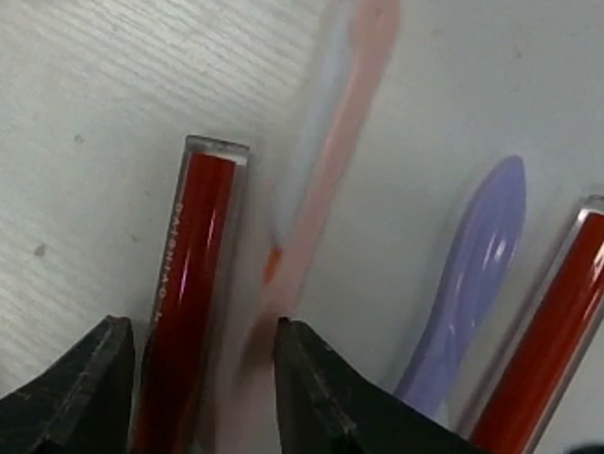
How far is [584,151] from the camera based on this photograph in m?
0.160

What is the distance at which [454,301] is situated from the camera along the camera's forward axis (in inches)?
6.23

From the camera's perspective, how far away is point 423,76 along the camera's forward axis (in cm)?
15.4

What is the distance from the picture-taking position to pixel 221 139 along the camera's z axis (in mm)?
150

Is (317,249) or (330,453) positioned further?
(317,249)

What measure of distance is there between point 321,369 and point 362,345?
1.87 inches

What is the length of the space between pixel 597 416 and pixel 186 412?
8.9 centimetres

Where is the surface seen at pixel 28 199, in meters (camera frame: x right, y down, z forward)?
(-0.056, -0.006, 0.145)

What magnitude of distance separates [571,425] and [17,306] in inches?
4.80

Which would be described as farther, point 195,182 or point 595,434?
point 595,434

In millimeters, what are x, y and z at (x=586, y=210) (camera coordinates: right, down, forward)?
(58, -3, 160)

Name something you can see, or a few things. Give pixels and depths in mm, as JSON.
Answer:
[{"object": "red-and-black stick", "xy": [197, 238], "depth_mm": 145}]

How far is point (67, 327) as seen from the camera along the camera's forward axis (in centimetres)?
14.9

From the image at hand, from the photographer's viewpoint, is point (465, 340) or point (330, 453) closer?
point (330, 453)

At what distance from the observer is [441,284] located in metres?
0.158

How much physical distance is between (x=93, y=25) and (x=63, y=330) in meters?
0.064

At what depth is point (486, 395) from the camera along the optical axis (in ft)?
0.532

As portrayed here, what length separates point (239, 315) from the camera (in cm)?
15.3
